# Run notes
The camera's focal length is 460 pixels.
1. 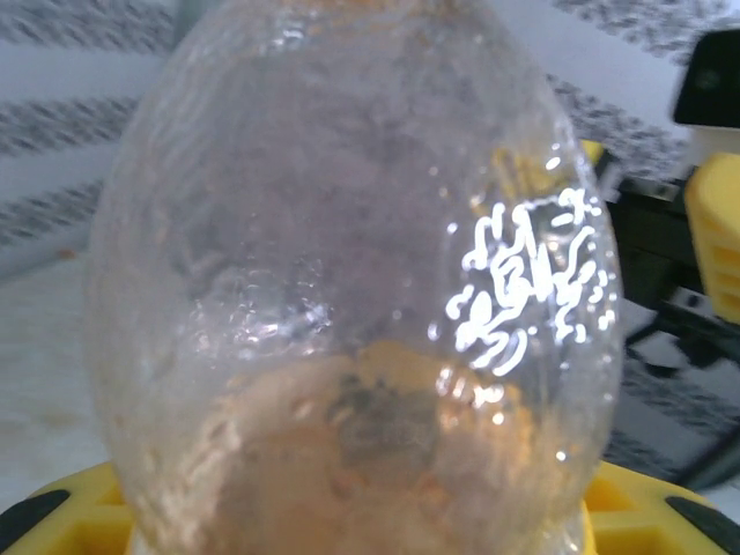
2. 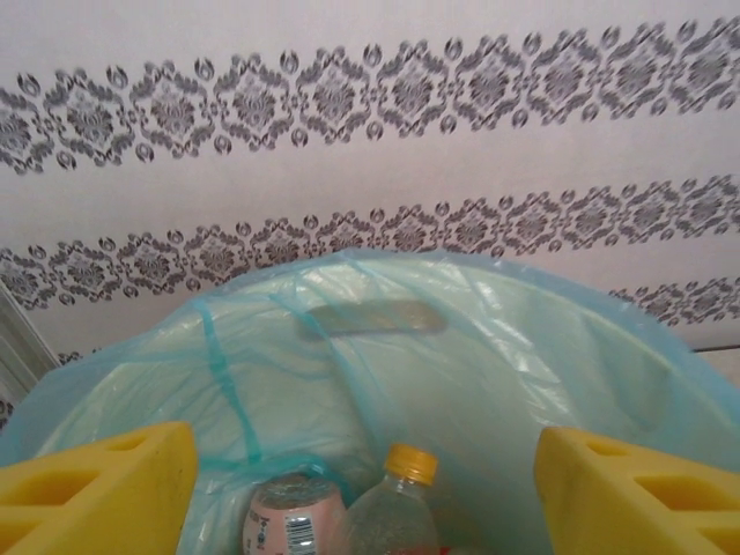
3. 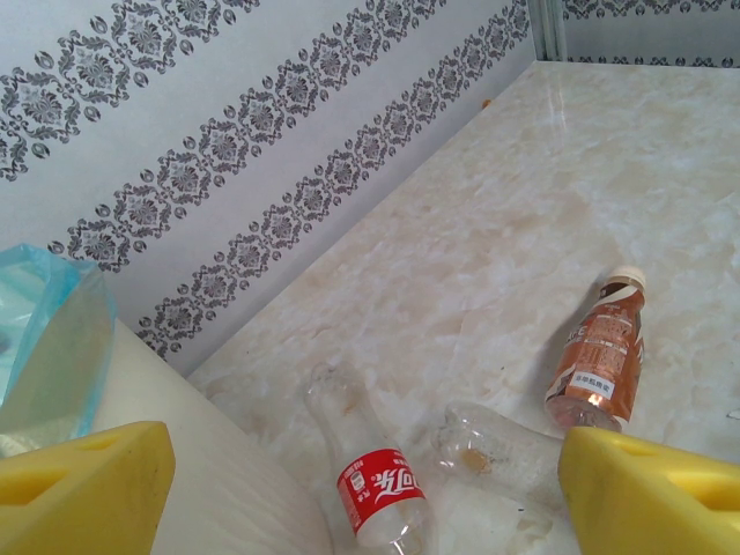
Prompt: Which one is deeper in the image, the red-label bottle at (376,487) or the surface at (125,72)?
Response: It would be the surface at (125,72).

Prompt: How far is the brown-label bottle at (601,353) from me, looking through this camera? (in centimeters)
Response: I'd say 33.9 cm.

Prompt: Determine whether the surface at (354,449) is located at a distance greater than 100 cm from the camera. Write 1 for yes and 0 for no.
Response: 0

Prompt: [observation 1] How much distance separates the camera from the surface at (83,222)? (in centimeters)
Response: 71.4 cm.

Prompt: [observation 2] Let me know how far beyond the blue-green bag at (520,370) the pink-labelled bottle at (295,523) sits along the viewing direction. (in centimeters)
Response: By about 3.6 cm.

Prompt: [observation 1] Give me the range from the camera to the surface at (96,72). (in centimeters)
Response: I'd say 59.4 cm.

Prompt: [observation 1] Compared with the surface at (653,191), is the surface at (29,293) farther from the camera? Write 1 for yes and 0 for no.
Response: 1

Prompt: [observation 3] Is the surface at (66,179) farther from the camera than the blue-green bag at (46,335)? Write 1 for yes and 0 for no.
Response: 1

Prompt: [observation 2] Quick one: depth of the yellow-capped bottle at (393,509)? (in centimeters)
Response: Around 25.8 cm.

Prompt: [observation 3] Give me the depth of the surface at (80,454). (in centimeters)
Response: The surface at (80,454) sits about 7.5 cm away.

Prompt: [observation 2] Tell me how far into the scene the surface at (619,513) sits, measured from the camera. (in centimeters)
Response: That's 6.6 cm.

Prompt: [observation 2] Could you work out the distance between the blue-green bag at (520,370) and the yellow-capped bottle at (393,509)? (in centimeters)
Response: roughly 10.7 cm

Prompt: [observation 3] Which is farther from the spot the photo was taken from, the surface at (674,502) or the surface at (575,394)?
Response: The surface at (575,394) is further.

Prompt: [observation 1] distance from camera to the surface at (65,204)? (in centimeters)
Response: Roughly 66.2 cm.

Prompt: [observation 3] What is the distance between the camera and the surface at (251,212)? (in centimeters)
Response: The camera is 59.1 cm from the surface at (251,212).

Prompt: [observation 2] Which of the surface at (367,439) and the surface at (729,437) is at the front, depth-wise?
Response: The surface at (729,437), it seems.

